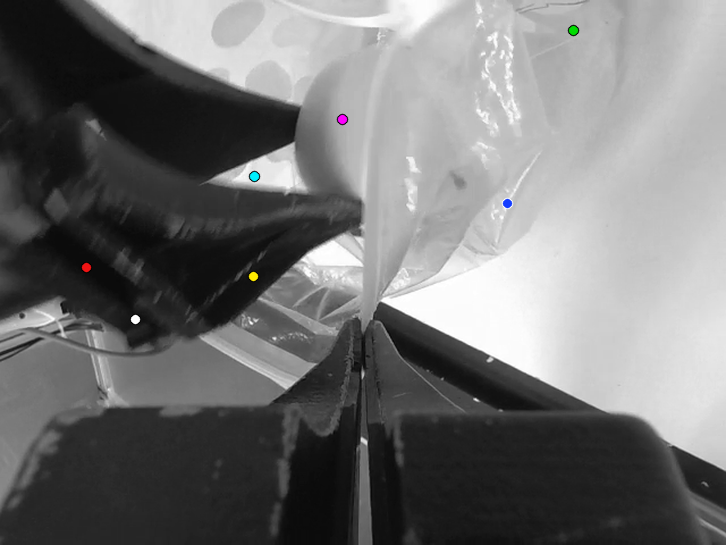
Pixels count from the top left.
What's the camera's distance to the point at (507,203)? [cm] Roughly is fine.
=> 29 cm
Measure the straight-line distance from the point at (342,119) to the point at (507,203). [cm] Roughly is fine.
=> 15 cm
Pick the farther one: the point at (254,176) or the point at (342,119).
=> the point at (254,176)
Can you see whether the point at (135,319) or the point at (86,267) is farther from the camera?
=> the point at (135,319)
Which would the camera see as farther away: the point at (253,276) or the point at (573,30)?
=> the point at (573,30)
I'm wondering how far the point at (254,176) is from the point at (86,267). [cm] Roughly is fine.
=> 29 cm
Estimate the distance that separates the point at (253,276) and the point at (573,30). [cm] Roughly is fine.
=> 22 cm
